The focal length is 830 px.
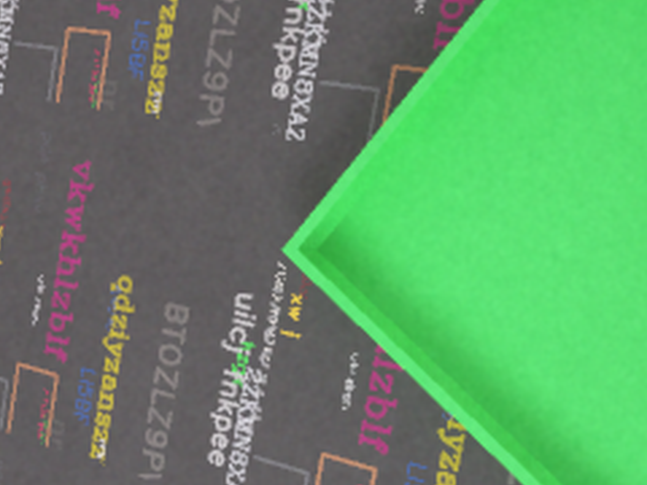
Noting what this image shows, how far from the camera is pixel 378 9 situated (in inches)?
13.40

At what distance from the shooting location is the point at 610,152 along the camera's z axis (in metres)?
0.30

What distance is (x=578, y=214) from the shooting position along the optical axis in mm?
307

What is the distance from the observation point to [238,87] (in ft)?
1.19

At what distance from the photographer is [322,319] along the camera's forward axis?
1.137ft

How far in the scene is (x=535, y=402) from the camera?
311 millimetres

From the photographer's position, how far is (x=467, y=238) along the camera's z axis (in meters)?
0.32

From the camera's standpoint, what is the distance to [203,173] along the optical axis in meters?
0.37

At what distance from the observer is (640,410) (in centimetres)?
29.7
